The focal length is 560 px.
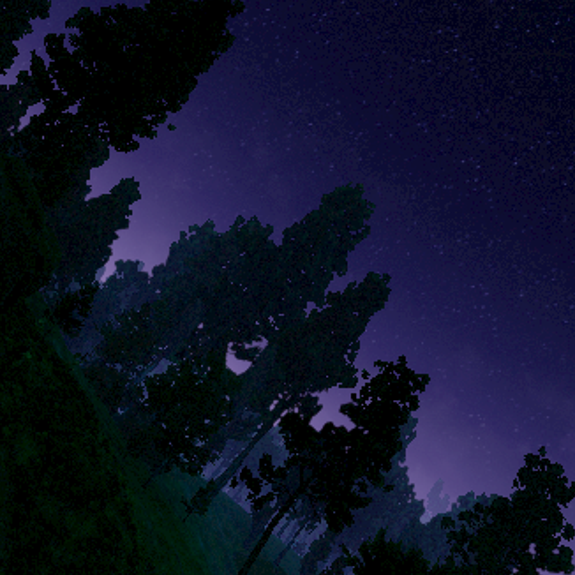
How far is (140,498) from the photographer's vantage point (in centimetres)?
4779

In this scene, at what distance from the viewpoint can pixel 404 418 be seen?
45.8m

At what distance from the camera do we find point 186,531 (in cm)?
6112

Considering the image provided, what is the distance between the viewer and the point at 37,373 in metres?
15.9

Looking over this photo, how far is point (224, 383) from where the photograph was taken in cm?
7920

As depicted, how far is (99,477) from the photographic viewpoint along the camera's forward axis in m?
16.6

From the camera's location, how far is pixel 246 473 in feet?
141

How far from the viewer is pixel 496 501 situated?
70.4 m
